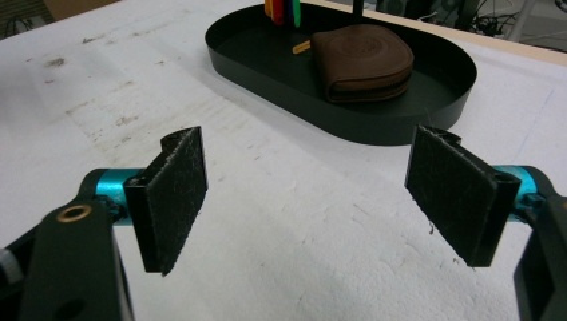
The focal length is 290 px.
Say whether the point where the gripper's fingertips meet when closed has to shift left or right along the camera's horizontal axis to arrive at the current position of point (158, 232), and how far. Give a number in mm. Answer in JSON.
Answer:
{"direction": "left", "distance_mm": 42}

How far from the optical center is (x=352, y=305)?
14.9 cm

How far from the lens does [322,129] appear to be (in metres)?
0.245

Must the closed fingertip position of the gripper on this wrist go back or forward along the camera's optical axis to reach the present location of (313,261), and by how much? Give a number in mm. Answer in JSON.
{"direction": "forward", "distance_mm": 55}

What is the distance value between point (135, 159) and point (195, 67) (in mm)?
153

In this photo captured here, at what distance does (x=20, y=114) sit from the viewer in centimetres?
30.9

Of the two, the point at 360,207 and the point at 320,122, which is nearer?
the point at 360,207

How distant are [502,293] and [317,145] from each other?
0.476 ft

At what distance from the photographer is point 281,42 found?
36.9cm

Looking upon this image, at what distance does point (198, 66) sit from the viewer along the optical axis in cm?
34.7

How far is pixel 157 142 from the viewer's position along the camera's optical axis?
0.836ft

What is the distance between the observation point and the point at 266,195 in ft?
0.668

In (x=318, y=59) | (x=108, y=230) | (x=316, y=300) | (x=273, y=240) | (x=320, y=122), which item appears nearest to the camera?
(x=108, y=230)

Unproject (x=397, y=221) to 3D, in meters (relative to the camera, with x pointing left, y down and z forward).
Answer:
(-0.072, 0.037, 0.179)

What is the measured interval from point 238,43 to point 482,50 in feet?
0.931

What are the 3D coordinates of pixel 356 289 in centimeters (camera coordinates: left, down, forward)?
(-3.9, 6.8, 15.4)

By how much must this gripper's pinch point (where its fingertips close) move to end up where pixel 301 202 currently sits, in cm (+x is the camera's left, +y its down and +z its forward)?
(-0.4, 2.0, 8.4)

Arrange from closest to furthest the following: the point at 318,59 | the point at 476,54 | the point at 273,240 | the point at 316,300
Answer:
the point at 316,300 → the point at 273,240 → the point at 318,59 → the point at 476,54

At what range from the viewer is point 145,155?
24.4cm

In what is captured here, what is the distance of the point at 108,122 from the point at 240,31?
0.680ft

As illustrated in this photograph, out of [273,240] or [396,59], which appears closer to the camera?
[273,240]

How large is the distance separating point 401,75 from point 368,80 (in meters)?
0.030

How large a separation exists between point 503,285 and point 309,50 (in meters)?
0.292

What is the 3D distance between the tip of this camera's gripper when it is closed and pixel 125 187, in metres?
0.063

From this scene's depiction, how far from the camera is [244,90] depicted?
0.984 ft

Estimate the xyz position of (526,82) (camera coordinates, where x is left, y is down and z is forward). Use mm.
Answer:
(-227, -73, 268)

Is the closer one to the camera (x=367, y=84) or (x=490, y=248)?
(x=490, y=248)
